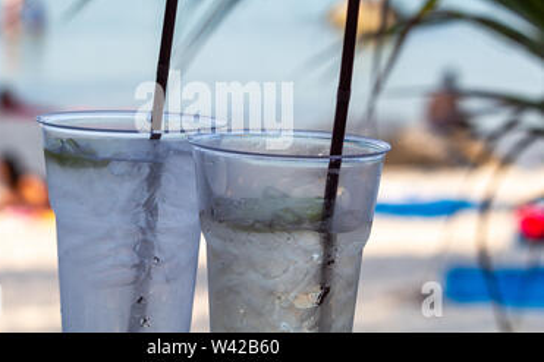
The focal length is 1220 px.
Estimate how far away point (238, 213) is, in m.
0.538
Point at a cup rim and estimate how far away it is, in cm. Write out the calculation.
Location: (276, 154)
Edges: (188, 139), (390, 148)
Size in pixels = sqrt((390 - 188)**2 + (148 - 139)**2) = 202 px
Physical size ~ 9.1 cm
Depth = focal length * physical size / size in pixels = 1220 * 9.1 / 202 = 55.0 cm
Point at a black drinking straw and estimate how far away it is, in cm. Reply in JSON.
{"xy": [337, 137], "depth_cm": 53.5}
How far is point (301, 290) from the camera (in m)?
0.541
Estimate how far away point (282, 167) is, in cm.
52.0
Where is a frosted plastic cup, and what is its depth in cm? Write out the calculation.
Location: (123, 220)
Edges: (112, 112), (135, 331)
Size in pixels = sqrt((135 - 112)**2 + (331 - 112)**2) = 220 px
Physical size ~ 10.5 cm
Depth = focal length * physical size / size in pixels = 1220 * 10.5 / 220 = 58.2 cm
